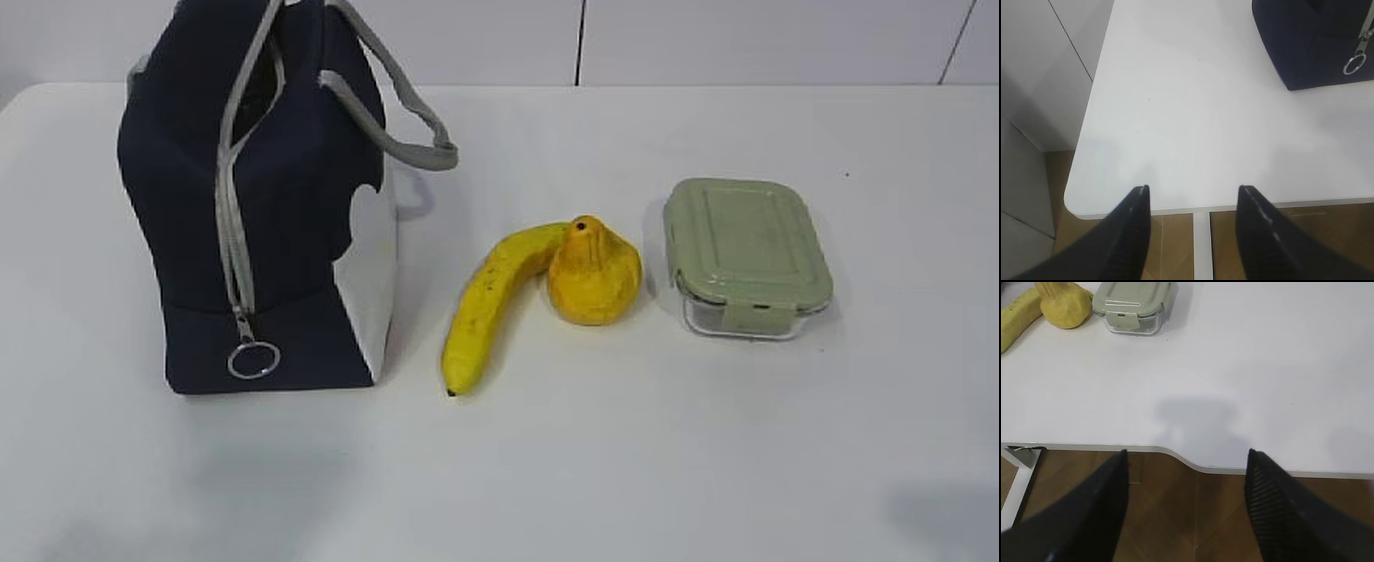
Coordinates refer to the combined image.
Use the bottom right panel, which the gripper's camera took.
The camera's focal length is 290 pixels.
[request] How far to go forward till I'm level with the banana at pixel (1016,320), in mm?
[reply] 364 mm
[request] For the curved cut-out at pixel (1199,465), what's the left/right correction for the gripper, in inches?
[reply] right: 0.7 in
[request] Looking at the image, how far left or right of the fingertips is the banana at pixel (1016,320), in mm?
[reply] left: 251 mm
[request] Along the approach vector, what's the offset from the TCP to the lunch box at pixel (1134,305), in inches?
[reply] 12.6 in
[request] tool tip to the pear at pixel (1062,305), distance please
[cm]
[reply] 39.5 cm
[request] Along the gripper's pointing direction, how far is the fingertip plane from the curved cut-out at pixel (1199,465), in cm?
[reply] 16.8 cm
